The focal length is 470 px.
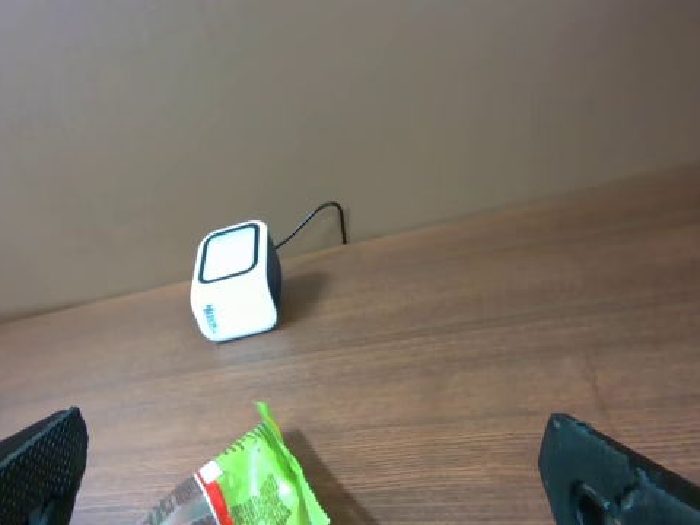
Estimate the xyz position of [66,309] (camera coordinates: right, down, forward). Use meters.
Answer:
(-0.464, 0.078, 0.738)

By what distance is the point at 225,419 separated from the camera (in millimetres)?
394

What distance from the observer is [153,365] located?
50.7cm

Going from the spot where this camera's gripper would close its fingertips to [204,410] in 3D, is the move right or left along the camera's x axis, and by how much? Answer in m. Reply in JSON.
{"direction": "left", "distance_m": 0.122}

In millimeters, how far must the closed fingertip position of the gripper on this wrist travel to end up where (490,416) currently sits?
257

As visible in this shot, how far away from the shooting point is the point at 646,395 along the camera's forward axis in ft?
0.996

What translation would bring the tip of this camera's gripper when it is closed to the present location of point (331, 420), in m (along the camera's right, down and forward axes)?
(-0.007, 0.085, 0.264)

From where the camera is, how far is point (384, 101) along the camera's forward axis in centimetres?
54.8

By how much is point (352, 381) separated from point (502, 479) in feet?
0.470

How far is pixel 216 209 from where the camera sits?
0.636 metres

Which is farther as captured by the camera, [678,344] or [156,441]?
[156,441]

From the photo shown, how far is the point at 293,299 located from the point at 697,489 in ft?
1.610

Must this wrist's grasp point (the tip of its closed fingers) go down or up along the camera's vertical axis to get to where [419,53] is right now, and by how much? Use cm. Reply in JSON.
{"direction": "up", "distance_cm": 26.2}

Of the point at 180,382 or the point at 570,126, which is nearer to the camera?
the point at 180,382

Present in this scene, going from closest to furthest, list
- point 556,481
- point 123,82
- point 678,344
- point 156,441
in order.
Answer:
point 556,481, point 678,344, point 156,441, point 123,82

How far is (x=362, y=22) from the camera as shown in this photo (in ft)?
1.672

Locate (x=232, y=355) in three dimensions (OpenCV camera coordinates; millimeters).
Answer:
(-121, 95, 479)

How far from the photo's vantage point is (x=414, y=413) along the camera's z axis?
1.123 feet

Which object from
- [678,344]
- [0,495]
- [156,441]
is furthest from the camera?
[156,441]

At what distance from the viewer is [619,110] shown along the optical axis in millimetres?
532

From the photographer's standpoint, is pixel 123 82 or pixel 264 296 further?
pixel 123 82

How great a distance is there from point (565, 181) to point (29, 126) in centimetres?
69.1

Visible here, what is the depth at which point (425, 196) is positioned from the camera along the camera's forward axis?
600 millimetres

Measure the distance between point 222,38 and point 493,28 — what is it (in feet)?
0.975

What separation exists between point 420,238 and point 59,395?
0.458 m

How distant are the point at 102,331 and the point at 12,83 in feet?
1.134

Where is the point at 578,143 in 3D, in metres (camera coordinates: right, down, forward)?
(0.257, -0.135, 0.553)
